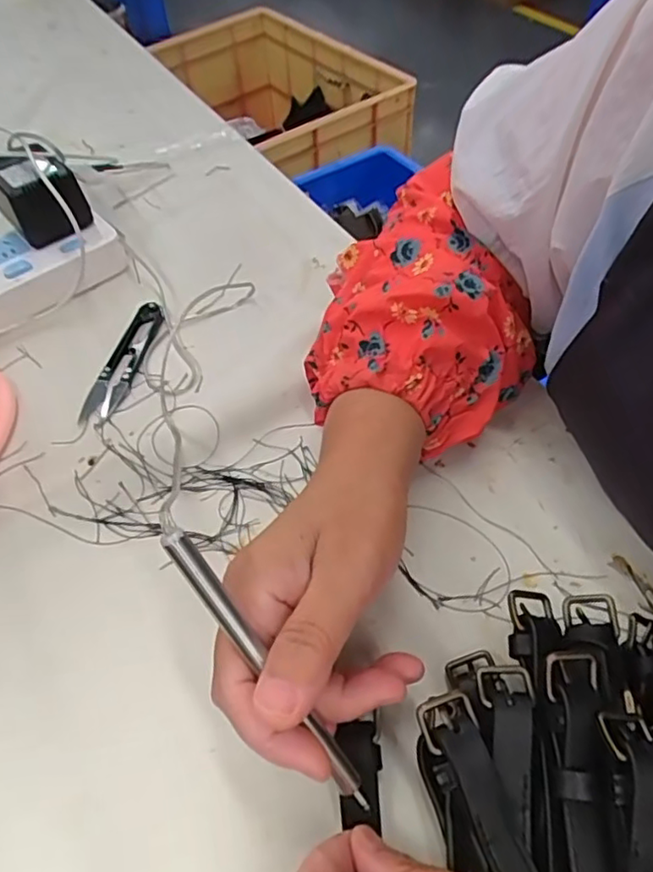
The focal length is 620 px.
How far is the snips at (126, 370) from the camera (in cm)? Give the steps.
Edges: (154, 302), (83, 424)
True size across the line of sight ≈ 9.3 cm
Size in the image = √((154 - 83)² + (424 - 302)²) = 141 px
Depth = focal length × true size / size in the image = 620 × 9.3 / 141 = 40.9 cm
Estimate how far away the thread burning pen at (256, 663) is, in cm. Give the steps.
Edges: (170, 534), (367, 809)
True size across the line of sight ≈ 12.3 cm
Size in the image = √((367 - 170)² + (809 - 534)²) = 338 px
Depth = focal length × true size / size in the image = 620 × 12.3 / 338 = 22.6 cm
